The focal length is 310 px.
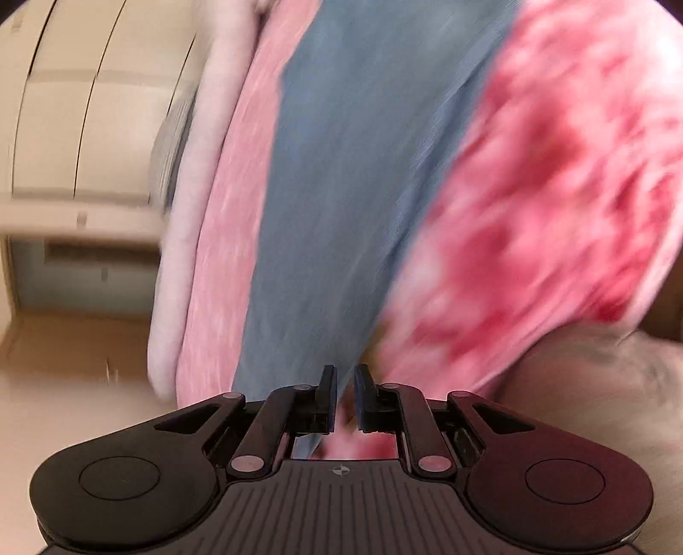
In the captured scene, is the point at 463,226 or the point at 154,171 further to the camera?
the point at 154,171

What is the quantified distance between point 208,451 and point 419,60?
0.681 feet

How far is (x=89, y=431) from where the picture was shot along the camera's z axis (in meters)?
1.543

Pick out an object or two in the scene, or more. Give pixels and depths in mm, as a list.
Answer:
- blue garment [341, 170]: 207 mm

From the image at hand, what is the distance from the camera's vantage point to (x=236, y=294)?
48.4 cm

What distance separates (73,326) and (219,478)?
3.058 meters

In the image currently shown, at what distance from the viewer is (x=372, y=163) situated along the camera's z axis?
181 mm

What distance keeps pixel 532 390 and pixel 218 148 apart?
84.4 cm

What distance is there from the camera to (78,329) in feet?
6.750

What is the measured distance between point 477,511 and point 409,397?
49 millimetres

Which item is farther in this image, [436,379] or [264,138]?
[264,138]

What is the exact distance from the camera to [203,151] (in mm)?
717

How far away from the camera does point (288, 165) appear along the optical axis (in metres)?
0.264

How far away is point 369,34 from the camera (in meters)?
0.177

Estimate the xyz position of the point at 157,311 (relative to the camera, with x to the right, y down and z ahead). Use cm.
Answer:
(-64.5, 6.5, 100.2)

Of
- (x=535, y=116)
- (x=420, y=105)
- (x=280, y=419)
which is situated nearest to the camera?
(x=280, y=419)

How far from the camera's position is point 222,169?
68.7cm

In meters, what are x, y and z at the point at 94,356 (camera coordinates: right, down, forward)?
(-1.954, 0.511, 1.946)
